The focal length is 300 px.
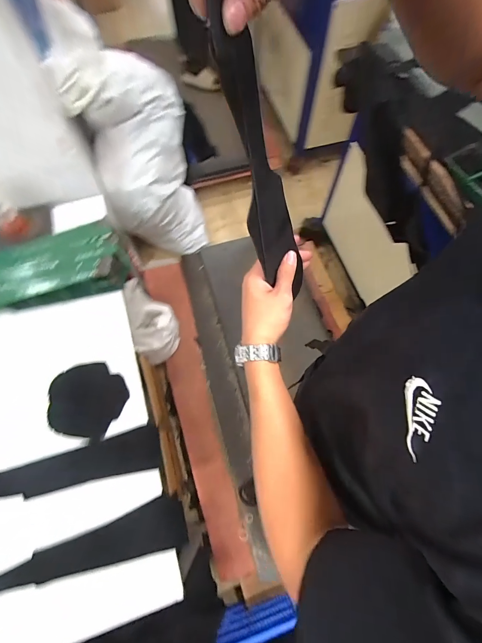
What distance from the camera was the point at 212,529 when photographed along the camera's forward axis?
1.246 meters

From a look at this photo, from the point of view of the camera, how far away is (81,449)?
2.503ft

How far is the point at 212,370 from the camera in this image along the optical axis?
1497 millimetres

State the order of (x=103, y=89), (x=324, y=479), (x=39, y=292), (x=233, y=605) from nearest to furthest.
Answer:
(x=324, y=479) → (x=39, y=292) → (x=103, y=89) → (x=233, y=605)

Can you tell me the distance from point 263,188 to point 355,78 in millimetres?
770

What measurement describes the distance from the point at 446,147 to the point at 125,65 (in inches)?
45.76

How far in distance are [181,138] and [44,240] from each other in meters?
0.795

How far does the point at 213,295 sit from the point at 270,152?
109.1cm

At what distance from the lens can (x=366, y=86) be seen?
0.824 metres

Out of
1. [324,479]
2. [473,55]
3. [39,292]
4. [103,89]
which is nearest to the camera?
[324,479]

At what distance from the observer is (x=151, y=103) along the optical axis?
3.757 feet

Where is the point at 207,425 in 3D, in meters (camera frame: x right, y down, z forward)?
(-0.169, 0.522, 1.490)

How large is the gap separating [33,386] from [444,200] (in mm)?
1142

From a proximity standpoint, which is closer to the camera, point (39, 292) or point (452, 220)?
point (452, 220)

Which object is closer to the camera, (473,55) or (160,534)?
(473,55)

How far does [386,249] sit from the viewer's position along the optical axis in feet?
3.862

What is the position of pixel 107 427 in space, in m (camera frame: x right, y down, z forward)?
(-0.355, 0.283, 0.795)

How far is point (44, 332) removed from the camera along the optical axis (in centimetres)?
88.8

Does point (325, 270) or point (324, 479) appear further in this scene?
point (325, 270)

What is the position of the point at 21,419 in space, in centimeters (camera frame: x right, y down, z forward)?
(-58.5, 26.2, 79.9)

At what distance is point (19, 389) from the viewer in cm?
83.9

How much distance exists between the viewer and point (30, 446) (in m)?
0.765

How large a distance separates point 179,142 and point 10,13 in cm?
61.9
